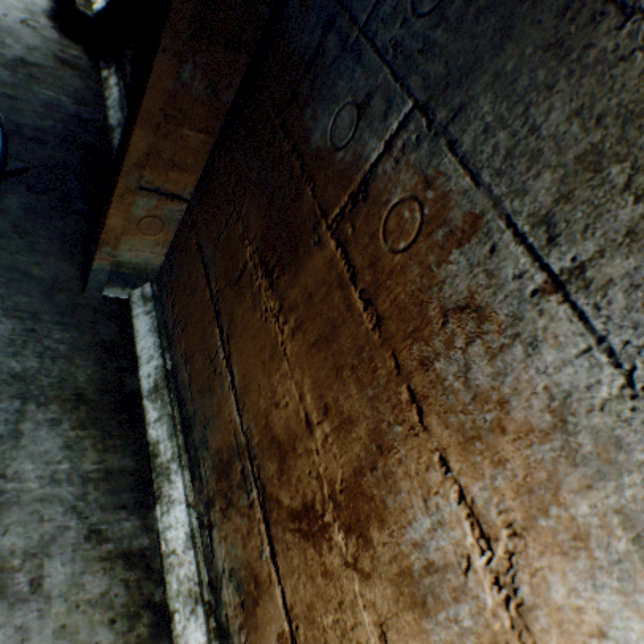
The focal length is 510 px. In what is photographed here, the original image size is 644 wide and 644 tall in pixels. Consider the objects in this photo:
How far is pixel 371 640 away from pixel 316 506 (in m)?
0.30

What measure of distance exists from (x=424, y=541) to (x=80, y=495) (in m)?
1.35

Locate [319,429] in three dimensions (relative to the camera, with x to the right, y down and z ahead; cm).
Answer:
(-1, 27, 123)

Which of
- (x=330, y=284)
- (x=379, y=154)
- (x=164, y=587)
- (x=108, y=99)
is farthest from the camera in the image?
(x=108, y=99)

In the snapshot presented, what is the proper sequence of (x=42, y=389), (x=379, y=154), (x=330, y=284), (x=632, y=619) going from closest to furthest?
(x=632, y=619), (x=379, y=154), (x=330, y=284), (x=42, y=389)

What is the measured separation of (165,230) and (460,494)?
1787 mm

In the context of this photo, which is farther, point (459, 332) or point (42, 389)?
point (42, 389)

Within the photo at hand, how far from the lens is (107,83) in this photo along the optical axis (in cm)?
361

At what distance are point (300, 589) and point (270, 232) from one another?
0.99m

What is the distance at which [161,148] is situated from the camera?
1939 mm

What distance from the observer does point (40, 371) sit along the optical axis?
1.96 m

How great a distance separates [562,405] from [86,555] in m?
1.58

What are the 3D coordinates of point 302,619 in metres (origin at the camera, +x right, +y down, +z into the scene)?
(-0.05, 0.73, 1.19)

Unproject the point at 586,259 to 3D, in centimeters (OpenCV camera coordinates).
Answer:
(37, -9, 78)

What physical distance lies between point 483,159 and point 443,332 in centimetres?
31

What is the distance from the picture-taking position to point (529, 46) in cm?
91

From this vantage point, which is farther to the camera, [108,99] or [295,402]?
[108,99]

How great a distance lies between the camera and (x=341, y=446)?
115 cm

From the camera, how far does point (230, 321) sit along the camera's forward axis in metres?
1.70

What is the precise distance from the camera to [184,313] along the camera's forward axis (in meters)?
2.06

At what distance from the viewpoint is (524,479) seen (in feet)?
2.62

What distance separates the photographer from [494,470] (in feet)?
2.76

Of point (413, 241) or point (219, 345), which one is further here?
point (219, 345)
